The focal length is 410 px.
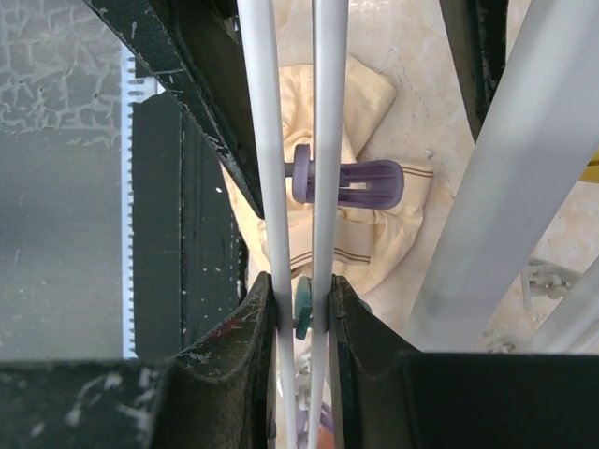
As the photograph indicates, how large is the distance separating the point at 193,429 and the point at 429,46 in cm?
37.2

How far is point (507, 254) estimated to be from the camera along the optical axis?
11.7cm

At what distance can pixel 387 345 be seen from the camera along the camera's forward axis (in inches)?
3.23

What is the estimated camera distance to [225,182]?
39.6 cm

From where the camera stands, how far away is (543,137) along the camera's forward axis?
0.302 ft

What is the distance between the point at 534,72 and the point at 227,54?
0.302 feet

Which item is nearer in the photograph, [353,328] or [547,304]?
[353,328]

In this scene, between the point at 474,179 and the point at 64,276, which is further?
the point at 64,276

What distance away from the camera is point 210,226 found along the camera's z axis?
0.40m

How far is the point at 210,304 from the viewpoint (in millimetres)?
408

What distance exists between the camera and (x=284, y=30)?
1.222 feet

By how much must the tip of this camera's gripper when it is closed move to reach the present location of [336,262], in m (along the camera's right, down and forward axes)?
(0.028, 0.011, 0.200)

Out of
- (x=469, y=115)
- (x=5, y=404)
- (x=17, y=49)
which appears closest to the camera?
(x=5, y=404)

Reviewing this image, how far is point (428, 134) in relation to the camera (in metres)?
0.35

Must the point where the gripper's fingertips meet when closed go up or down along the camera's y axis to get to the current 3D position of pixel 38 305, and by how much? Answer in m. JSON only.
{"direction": "down", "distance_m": 0.066}

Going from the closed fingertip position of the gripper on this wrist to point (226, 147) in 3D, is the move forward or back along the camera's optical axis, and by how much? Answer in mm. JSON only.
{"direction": "back", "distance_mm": 31}

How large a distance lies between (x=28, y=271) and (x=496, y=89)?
49.5 cm

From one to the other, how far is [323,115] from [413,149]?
28.6 cm

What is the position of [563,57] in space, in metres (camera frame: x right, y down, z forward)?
(0.055, -0.035, 0.081)

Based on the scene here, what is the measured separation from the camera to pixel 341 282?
130 mm

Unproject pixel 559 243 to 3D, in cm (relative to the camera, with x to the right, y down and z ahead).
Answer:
(22.3, 1.6, 33.3)

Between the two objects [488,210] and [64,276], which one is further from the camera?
[64,276]

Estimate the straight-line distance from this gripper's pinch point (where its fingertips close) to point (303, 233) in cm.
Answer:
17.4

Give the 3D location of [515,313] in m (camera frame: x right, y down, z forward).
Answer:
(0.191, 0.079, 0.346)

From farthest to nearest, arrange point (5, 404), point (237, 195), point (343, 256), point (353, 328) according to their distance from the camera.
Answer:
1. point (237, 195)
2. point (343, 256)
3. point (353, 328)
4. point (5, 404)

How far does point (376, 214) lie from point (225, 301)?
173 mm

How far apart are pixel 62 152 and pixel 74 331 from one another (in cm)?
19.0
